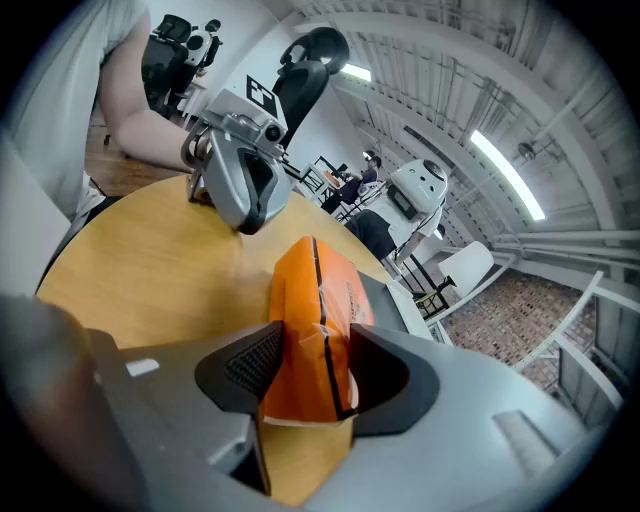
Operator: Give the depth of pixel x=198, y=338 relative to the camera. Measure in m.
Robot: 0.077
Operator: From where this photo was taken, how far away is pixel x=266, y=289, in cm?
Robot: 15.2
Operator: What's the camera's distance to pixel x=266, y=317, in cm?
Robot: 12.9
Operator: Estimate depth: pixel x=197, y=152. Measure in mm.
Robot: 108
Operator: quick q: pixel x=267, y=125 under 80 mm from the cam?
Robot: Nope
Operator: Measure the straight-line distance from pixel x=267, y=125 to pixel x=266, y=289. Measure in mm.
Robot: 174
